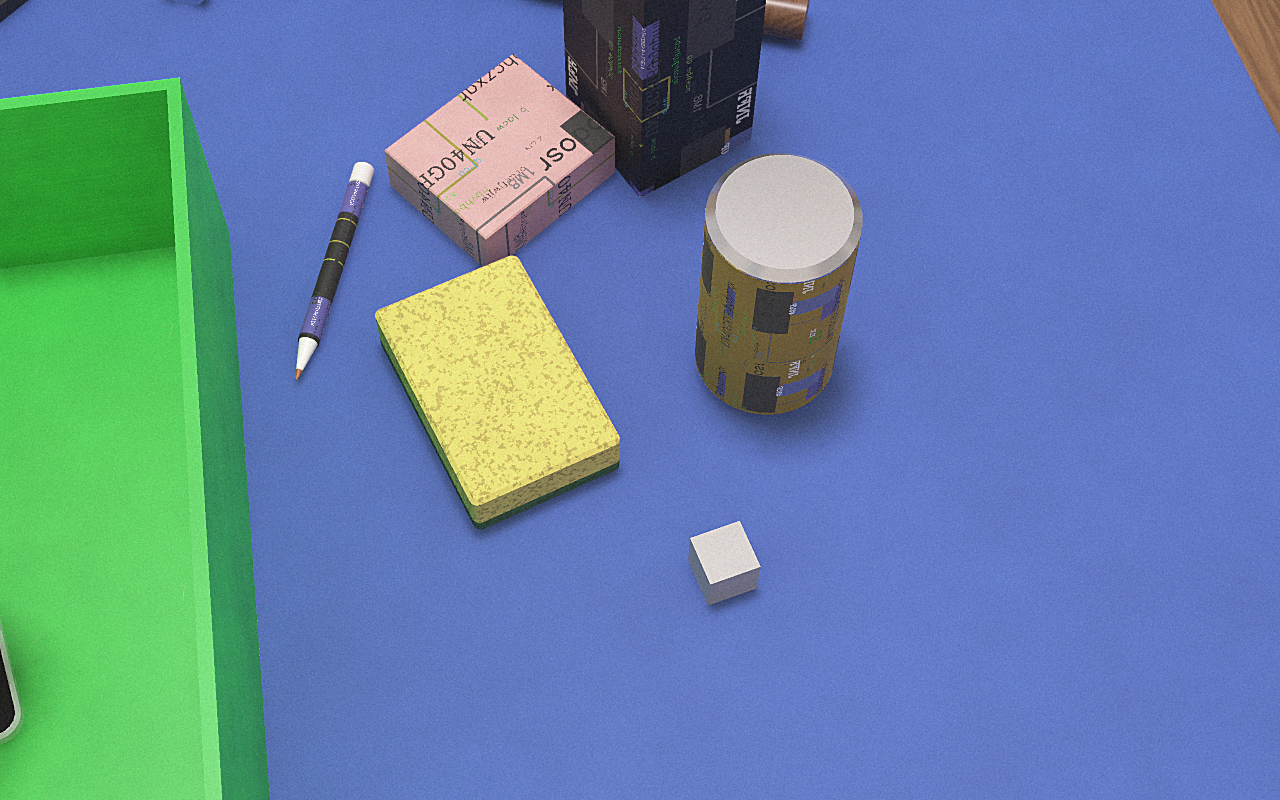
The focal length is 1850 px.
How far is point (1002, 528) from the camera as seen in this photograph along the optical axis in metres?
0.838

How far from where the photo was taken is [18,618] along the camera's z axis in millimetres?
807

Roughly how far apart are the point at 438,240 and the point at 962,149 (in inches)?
10.60

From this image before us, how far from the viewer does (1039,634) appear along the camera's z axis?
813 millimetres

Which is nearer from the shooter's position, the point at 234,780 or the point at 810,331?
the point at 234,780

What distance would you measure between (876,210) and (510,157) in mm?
184

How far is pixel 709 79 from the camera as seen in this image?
2.867ft

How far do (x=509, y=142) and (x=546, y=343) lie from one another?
11.4 centimetres

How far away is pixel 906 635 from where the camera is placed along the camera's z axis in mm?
812

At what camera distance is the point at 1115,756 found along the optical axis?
786 mm

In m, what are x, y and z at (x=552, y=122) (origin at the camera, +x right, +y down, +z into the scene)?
(-0.043, -0.136, 0.907)

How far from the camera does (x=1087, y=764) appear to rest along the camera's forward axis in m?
0.784

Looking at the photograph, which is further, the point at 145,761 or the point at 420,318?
the point at 420,318

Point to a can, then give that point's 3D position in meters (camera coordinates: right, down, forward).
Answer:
[775,281], at (0.056, -0.049, 0.760)

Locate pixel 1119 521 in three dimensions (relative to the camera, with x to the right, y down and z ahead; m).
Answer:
(0.218, 0.055, 0.840)

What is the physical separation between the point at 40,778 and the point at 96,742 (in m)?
0.026

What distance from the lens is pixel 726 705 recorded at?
0.795m

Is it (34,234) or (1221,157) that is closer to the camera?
(34,234)

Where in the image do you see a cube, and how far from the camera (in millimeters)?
(723, 563), 802 millimeters
